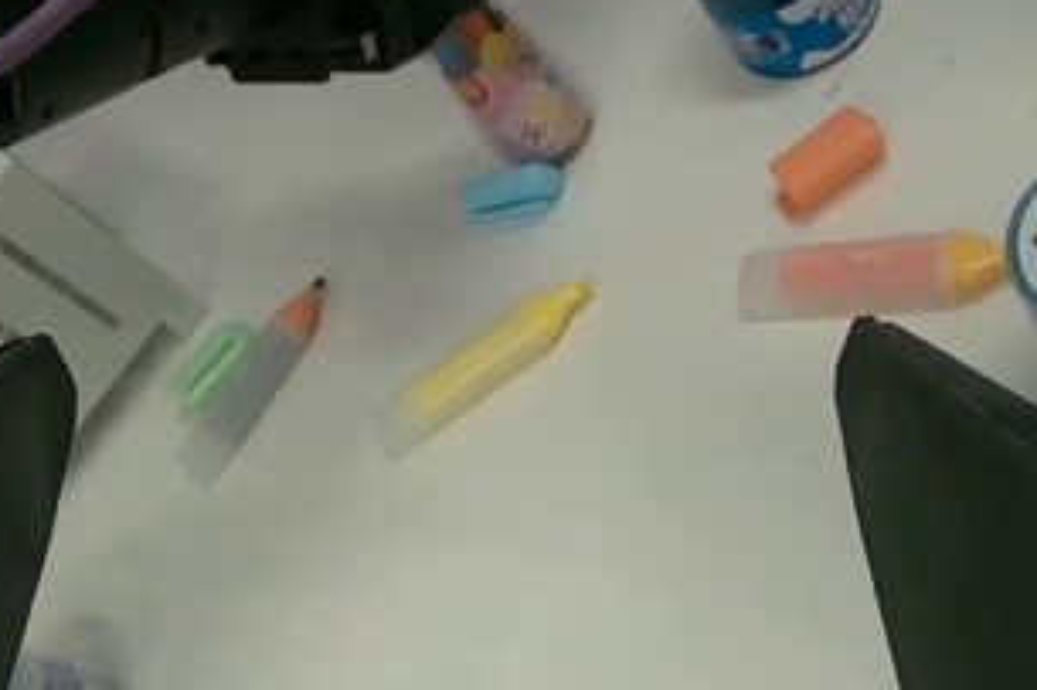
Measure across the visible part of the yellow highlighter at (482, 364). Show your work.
Actual size ≈ 10.5 cm
Opposite edges: (381, 438), (593, 284)
Size in the image = sqrt((593 - 381)^2 + (438 - 284)^2) = 262 px
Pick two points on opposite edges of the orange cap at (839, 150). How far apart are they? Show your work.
Actual size ≈ 4.2 cm
Opposite edges: (780, 196), (874, 124)
Size in the image = sqrt((874 - 780)^2 + (196 - 124)^2) = 118 px
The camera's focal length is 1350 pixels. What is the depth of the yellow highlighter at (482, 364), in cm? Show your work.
Distance from the camera = focal length * actual size / size in the image = 1350 * 10.5 / 262 = 54.1 cm
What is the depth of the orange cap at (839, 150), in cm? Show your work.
Distance from the camera = focal length * actual size / size in the image = 1350 * 4.2 / 118 = 48.1 cm
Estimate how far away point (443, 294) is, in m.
0.57
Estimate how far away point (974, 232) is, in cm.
45.0
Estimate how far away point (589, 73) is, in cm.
60.7
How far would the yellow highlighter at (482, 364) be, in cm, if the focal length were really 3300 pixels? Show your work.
Distance from the camera = focal length * actual size / size in the image = 3300 * 10.5 / 262 = 132.3 cm
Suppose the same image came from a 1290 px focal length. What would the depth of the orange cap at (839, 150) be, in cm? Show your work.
Distance from the camera = focal length * actual size / size in the image = 1290 * 4.2 / 118 = 45.9 cm
